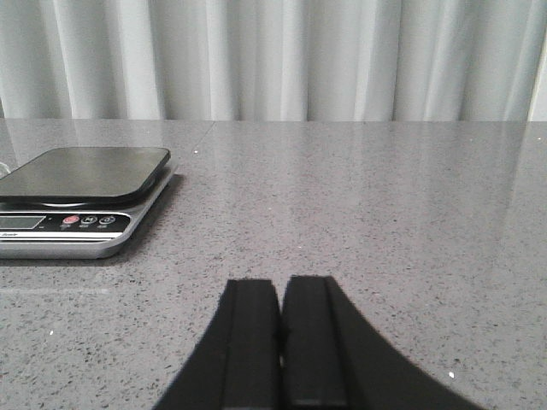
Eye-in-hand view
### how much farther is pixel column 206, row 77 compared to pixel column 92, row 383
21.7 inches

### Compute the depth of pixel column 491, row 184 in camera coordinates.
18.4 inches

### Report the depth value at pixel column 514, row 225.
15.0 inches

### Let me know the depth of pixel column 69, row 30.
28.9 inches

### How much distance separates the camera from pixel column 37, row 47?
30.2 inches

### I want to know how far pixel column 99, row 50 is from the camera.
30.2 inches

